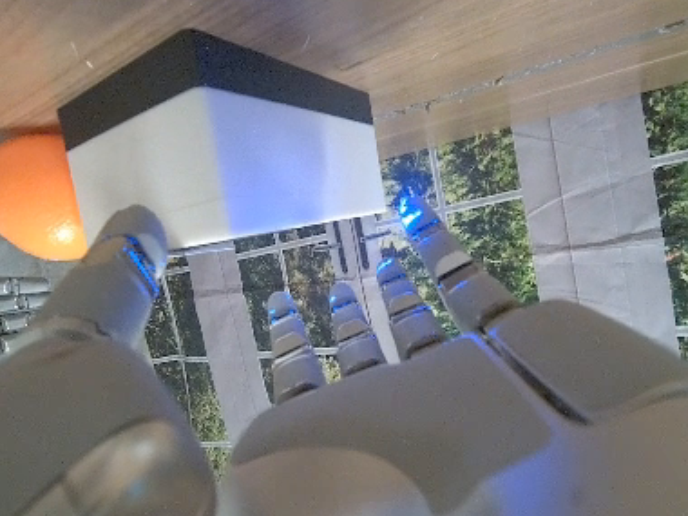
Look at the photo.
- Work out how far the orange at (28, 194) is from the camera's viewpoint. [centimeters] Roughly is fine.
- approx. 24 centimeters
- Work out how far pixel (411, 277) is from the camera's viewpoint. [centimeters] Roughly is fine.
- approx. 66 centimeters
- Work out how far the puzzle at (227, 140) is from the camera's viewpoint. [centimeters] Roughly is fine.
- approx. 18 centimeters
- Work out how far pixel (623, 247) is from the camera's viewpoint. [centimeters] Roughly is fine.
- approx. 52 centimeters
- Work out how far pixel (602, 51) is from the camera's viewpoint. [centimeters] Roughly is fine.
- approx. 30 centimeters
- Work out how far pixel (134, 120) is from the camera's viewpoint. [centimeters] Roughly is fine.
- approx. 19 centimeters
